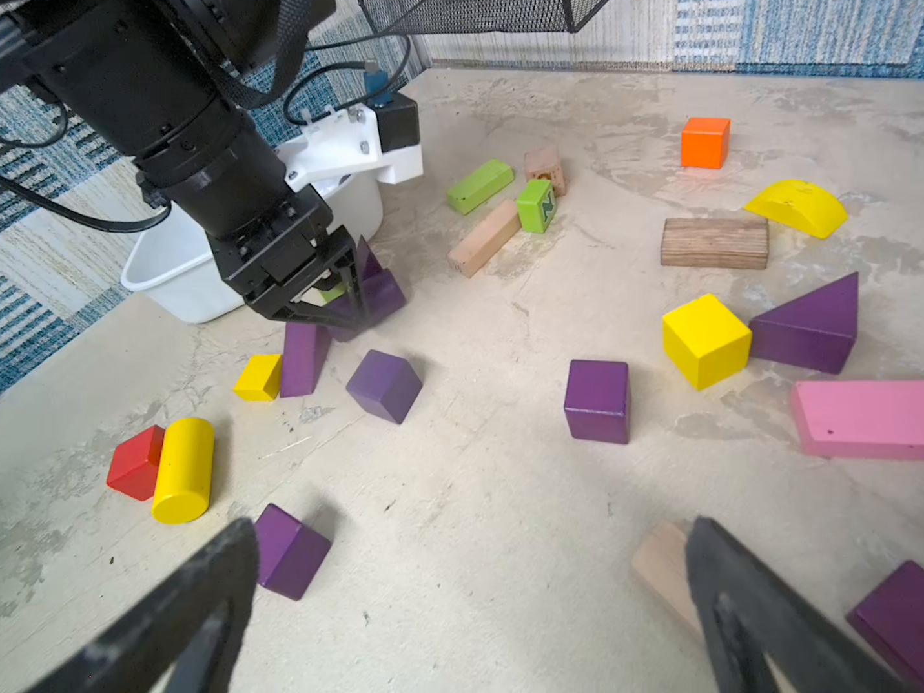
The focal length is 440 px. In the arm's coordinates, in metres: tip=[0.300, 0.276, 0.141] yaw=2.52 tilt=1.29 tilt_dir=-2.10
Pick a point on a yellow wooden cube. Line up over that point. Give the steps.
Yellow wooden cube: pixel (706, 339)
Spot straight below the gripper: (568, 667)
Offset right in the image ≈ 0.092 m
Offset up in the image ≈ 0.114 m
Image right, in the arm's axes = (cos(yaw), sin(yaw)) = (cos(2.52), sin(2.52)) = (-0.813, 0.582)
Image up, in the arm's axes = (-sin(yaw), cos(yaw)) = (-0.582, -0.813)
Move = offset right × image right + offset up × image up = 0.092 × (-0.813, 0.582) + 0.114 × (-0.582, -0.813) = (-0.141, -0.039) m
New position = tip + move = (0.300, 0.276) + (-0.141, -0.039) = (0.159, 0.237) m
Length of the move = √((-0.141)² + (-0.039)²) = 0.146 m
Lined up already (within 0.02 m)? 0.146 ≥ 0.02, so no
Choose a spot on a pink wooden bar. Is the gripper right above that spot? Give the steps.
Pink wooden bar: pixel (890, 421)
Spot straight below the gripper: (568, 667)
Offset right in the image ≈ 0.151 m
Offset up in the image ≈ 0.069 m
Image right, in the arm's axes = (cos(yaw), sin(yaw)) = (cos(2.52), sin(2.52)) = (-0.813, 0.582)
Image up, in the arm's axes = (-sin(yaw), cos(yaw)) = (-0.582, -0.813)
Move = offset right × image right + offset up × image up = 0.151 × (-0.813, 0.582) + 0.069 × (-0.582, -0.813) = (-0.163, 0.032) m
New position = tip + move = (0.300, 0.276) + (-0.163, 0.032) = (0.137, 0.308) m
Length of the move = √((-0.163)² + 0.032²) = 0.166 m
Lined up (within 0.02 m)? 0.166 ≥ 0.02, so no
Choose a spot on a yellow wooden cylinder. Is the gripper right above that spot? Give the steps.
Yellow wooden cylinder: pixel (183, 470)
Spot straight below the gripper: (568, 667)
Offset right in the image ≈ -0.226 m
Offset up in the image ≈ 0.097 m
Image right, in the arm's axes = (cos(yaw), sin(yaw)) = (cos(2.52), sin(2.52)) = (-0.813, 0.582)
Image up, in the arm's axes = (-sin(yaw), cos(yaw)) = (-0.582, -0.813)
Move = offset right × image right + offset up × image up = -0.226 × (-0.813, 0.582) + 0.097 × (-0.582, -0.813) = (0.127, -0.210) m
New position = tip + move = (0.300, 0.276) + (0.127, -0.210) = (0.427, 0.066) m
Length of the move = √(0.127² + (-0.210)²) = 0.245 m
Lined up (within 0.02 m)? 0.245 ≥ 0.02, so no
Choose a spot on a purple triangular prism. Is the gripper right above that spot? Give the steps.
Purple triangular prism: pixel (806, 330)
Spot straight below the gripper: (568, 667)
Offset right in the image ≈ 0.136 m
Offset up in the image ≈ 0.109 m
Image right, in the arm's axes = (cos(yaw), sin(yaw)) = (cos(2.52), sin(2.52)) = (-0.813, 0.582)
Image up, in the arm's axes = (-sin(yaw), cos(yaw)) = (-0.582, -0.813)
Move = offset right × image right + offset up × image up = 0.136 × (-0.813, 0.582) + 0.109 × (-0.582, -0.813) = (-0.174, -0.009) m
New position = tip + move = (0.300, 0.276) + (-0.174, -0.009) = (0.126, 0.267) m
Length of the move = √((-0.174)² + (-0.009)²) = 0.174 m
Lined up (within 0.02 m)? 0.174 ≥ 0.02, so no
